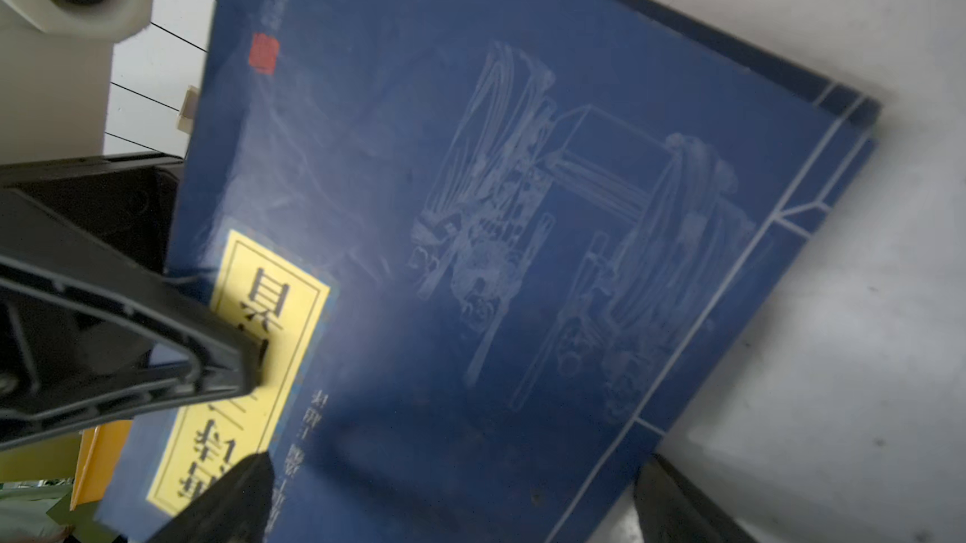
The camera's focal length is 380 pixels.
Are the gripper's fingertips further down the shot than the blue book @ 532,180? Yes.
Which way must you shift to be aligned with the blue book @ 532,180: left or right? Hmm, right.
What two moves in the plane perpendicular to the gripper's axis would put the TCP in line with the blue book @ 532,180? You'd move 17 millimeters to the right and 65 millimeters up.
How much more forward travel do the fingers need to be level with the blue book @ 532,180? Estimated 18 millimeters.
